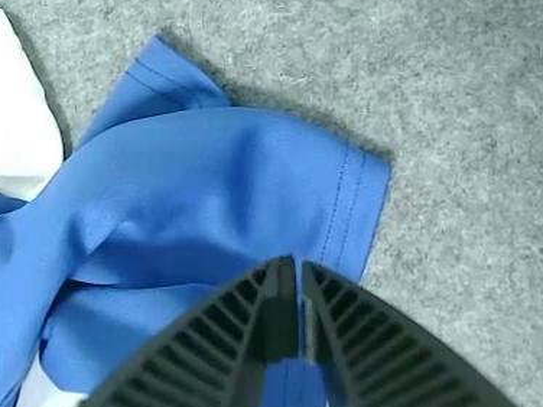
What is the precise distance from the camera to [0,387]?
0.224 meters

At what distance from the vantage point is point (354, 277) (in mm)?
255

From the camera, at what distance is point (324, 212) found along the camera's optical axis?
248mm

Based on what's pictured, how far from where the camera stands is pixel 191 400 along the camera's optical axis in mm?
93

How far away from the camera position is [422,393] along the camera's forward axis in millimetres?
90

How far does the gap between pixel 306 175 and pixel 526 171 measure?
0.274ft

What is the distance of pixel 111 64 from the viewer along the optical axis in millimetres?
271

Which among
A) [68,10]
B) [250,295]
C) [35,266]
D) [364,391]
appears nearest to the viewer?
[364,391]

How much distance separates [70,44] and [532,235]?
20.0 centimetres

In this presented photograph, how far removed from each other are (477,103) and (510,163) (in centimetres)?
2.6

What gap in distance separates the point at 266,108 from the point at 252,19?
3.5 centimetres

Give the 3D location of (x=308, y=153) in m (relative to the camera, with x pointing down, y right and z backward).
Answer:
(-0.018, 0.014, -0.241)

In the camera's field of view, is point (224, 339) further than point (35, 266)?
No

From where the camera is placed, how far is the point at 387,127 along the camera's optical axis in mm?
249

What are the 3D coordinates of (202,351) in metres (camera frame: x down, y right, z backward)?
(0.023, -0.010, -0.104)

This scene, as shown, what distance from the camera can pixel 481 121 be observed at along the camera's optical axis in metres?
0.241

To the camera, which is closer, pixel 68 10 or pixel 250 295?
pixel 250 295

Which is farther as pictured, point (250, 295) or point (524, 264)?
point (524, 264)

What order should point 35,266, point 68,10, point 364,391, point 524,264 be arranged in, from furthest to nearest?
point 68,10 → point 524,264 → point 35,266 → point 364,391

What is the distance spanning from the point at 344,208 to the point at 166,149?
6.9 centimetres

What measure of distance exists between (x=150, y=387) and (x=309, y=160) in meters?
0.156

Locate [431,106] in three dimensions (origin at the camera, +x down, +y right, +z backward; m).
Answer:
(-0.037, 0.061, -0.244)

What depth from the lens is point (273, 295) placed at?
0.117 meters
